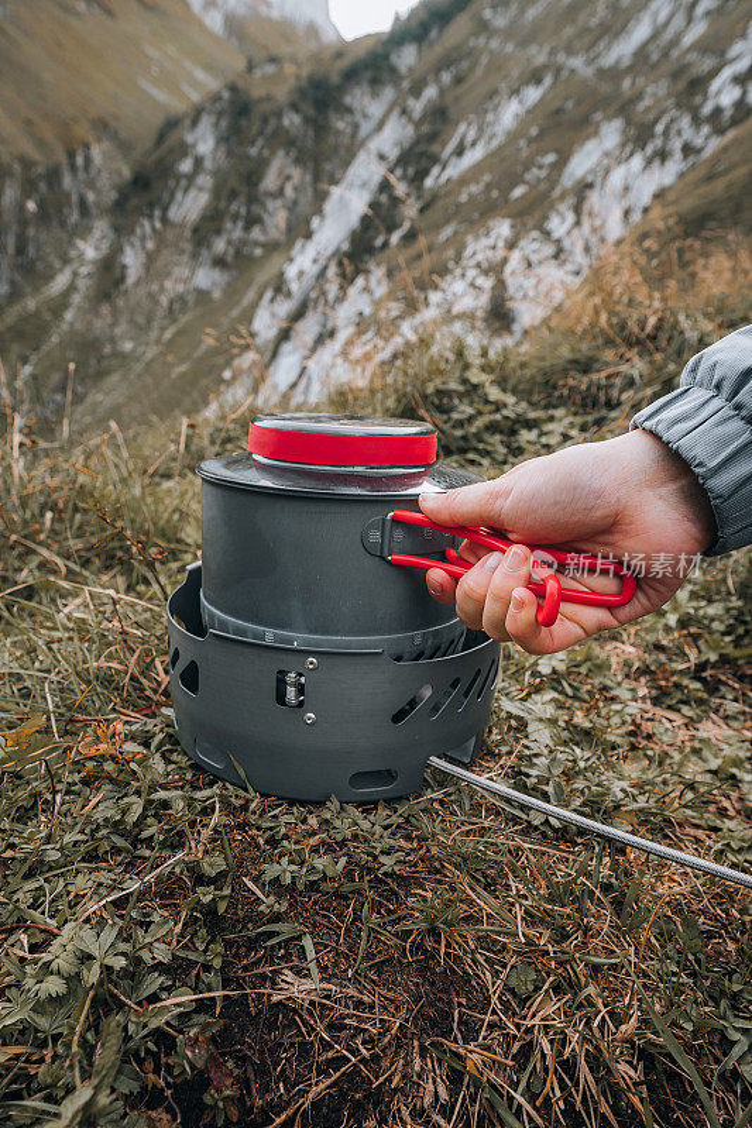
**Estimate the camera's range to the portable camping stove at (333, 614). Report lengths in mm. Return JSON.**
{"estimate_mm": 392}

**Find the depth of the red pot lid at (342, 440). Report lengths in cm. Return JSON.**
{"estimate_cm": 38.2}

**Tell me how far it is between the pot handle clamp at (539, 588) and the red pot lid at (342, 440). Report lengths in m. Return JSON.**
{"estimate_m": 0.123}

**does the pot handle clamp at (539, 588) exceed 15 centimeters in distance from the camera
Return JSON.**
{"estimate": true}

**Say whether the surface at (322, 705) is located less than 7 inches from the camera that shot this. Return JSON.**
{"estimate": false}

